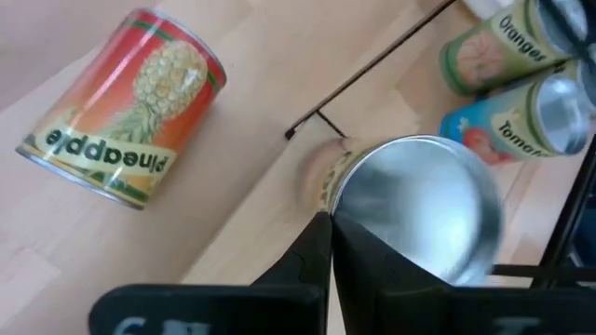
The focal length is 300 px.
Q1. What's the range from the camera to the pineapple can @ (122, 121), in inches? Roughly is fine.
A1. 6in

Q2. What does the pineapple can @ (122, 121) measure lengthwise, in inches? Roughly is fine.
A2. 4in

